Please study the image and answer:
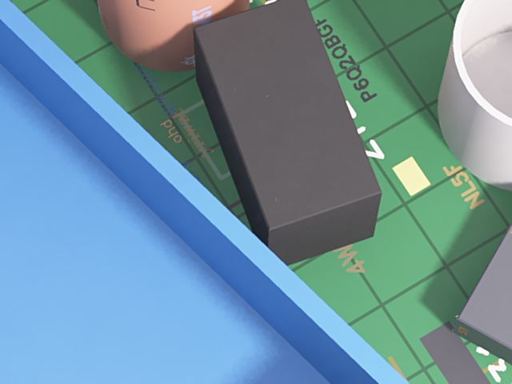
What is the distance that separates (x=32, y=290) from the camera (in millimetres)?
942

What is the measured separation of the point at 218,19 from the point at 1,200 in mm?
133

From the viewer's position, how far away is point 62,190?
3.140ft

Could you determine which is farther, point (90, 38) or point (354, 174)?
point (90, 38)

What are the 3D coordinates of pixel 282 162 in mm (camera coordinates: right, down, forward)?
(11, -13, 896)

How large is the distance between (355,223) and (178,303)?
0.088 meters

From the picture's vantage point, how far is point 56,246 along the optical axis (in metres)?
0.949

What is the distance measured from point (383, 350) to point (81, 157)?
164 millimetres

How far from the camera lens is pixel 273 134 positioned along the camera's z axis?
0.900 m

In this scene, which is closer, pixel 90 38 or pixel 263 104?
pixel 263 104

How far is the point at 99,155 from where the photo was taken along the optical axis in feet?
3.132

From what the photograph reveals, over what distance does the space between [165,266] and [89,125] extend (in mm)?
74

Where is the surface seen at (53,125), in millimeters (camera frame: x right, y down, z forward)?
(-93, -31, 967)

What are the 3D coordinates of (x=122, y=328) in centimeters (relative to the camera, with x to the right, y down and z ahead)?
(-5.9, 6.1, 93.7)

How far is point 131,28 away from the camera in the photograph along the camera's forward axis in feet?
3.067

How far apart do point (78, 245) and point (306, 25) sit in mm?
145

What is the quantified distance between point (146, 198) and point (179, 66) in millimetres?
67

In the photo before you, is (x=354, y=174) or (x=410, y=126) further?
(x=410, y=126)

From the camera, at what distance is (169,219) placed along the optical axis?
939 millimetres

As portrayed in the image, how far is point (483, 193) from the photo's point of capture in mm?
961

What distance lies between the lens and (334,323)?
2.833 ft
